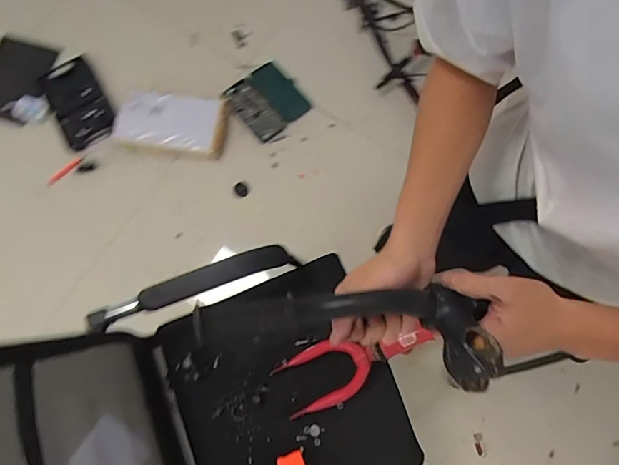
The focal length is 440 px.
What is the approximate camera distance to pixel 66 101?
1.56 meters

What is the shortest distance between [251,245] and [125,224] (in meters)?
0.43

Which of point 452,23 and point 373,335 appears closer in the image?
point 452,23

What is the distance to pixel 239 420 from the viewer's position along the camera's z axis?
916 millimetres

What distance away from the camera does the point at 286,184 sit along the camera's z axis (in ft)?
5.08

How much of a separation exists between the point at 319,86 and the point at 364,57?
0.19 meters

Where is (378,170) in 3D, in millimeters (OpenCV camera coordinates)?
(252, -226, 1611)

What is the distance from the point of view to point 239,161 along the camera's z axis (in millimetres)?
1525

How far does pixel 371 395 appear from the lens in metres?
0.92

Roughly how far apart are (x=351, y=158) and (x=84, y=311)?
1.03 meters

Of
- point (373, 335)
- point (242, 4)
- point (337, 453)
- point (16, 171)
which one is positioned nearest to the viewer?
point (373, 335)

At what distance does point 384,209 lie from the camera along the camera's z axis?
160.2 cm

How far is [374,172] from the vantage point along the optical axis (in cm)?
160.7

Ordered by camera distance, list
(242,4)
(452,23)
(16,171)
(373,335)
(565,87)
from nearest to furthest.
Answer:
1. (565,87)
2. (452,23)
3. (373,335)
4. (16,171)
5. (242,4)

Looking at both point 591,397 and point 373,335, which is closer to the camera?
point 373,335

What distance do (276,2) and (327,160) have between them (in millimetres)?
674

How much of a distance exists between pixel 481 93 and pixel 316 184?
3.732 feet

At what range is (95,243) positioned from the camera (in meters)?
1.46

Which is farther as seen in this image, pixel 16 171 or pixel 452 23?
pixel 16 171

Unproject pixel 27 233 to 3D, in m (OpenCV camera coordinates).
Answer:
(-0.931, 0.004, 1.457)

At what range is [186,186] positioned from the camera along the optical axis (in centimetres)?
150.1

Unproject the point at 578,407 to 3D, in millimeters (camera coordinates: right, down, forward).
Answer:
(790, 513, 1295)

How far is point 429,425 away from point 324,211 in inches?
30.21
